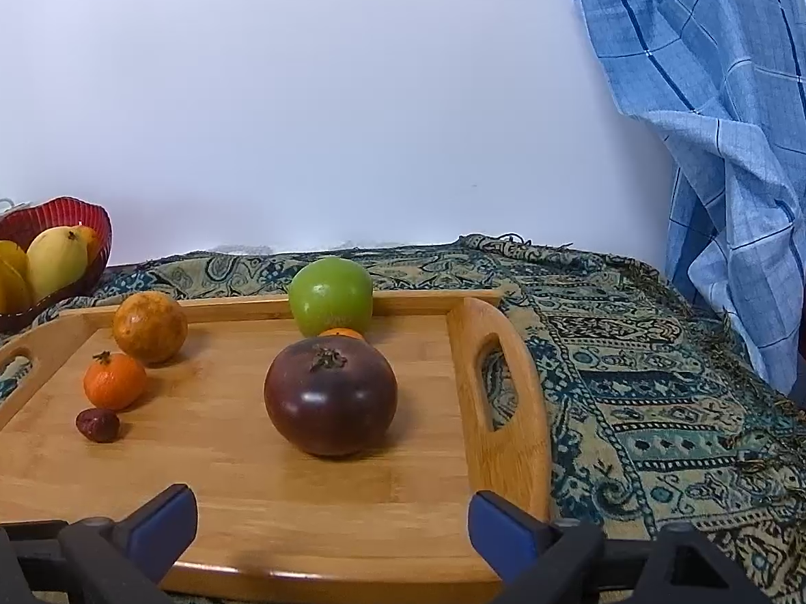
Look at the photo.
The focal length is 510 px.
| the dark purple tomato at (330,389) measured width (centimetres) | 6.4 |
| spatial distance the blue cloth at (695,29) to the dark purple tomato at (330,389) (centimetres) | 63.1 |
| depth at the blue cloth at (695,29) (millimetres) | 393 |
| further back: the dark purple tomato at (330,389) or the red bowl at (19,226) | red bowl |
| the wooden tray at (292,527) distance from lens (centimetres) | 21.3 |
